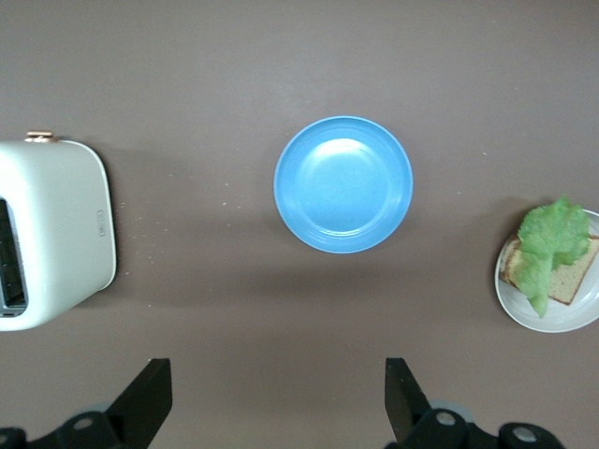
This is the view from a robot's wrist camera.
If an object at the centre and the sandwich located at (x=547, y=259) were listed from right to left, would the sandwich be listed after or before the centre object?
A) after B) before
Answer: B) before
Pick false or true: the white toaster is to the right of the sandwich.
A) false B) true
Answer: A) false
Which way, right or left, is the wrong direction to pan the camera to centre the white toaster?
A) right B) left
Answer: A) right
